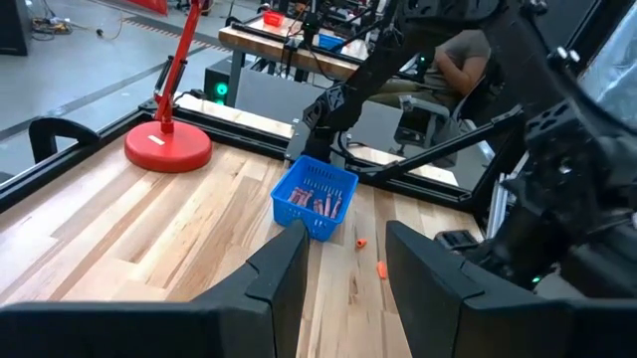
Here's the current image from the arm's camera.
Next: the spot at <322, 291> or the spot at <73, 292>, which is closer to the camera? The spot at <73, 292>
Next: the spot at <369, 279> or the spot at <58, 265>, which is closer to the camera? The spot at <58, 265>
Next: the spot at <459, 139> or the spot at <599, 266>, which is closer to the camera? The spot at <599, 266>
